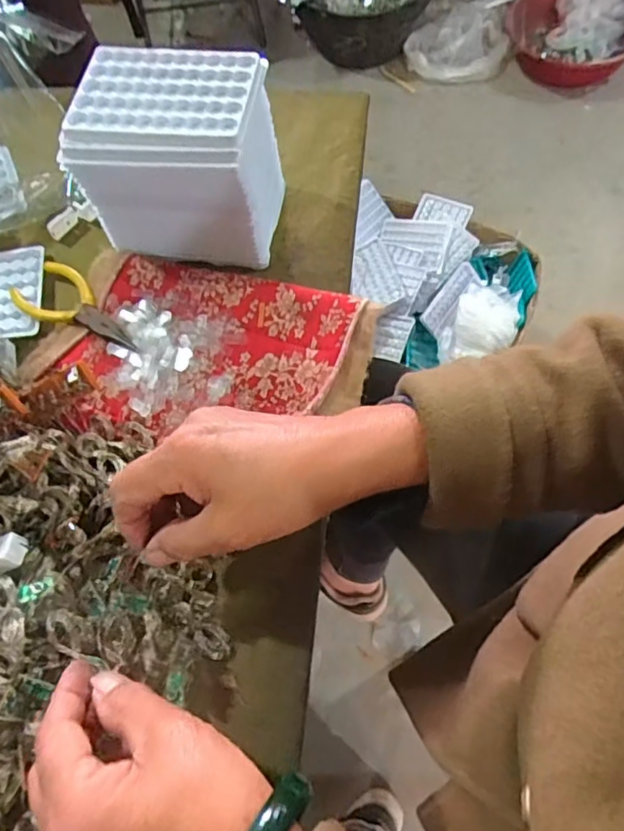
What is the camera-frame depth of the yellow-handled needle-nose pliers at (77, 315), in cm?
44.1
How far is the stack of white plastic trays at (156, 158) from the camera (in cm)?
43.4
